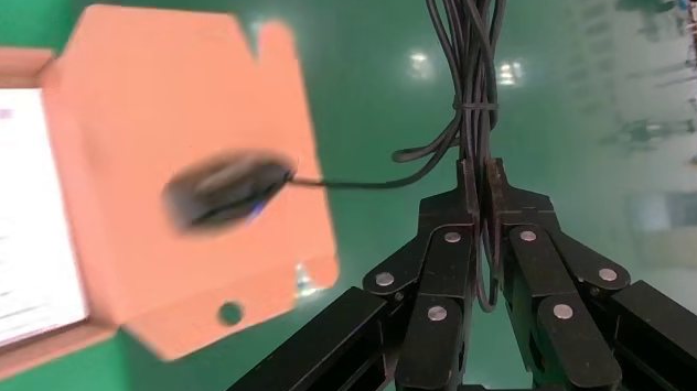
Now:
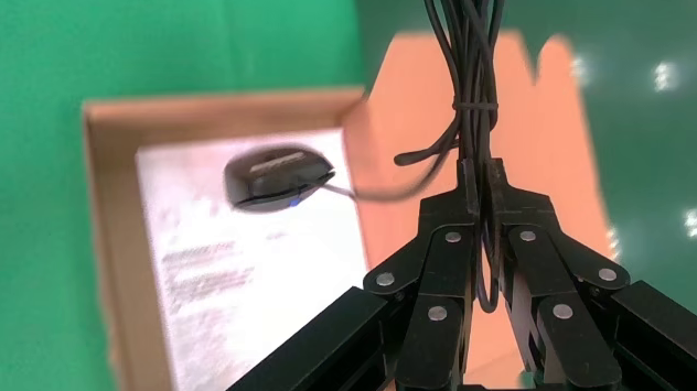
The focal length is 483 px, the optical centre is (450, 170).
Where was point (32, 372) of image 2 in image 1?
out of view
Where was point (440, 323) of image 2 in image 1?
on the gripper
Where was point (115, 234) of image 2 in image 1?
out of view
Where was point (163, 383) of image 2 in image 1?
out of view
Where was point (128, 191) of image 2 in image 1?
out of view
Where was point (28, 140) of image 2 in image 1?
out of view
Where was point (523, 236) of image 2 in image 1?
on the gripper
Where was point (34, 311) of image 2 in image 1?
out of view
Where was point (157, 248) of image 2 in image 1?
out of view
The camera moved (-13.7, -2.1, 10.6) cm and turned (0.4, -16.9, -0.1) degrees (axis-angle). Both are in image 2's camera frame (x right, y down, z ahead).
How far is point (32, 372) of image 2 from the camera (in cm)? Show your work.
Same point in image 1: out of view, so can't triangulate
Estimated depth: about 27.1 cm
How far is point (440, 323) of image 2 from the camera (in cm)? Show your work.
Same point in image 1: it moves with the camera, so can't triangulate
Estimated depth: about 8.8 cm
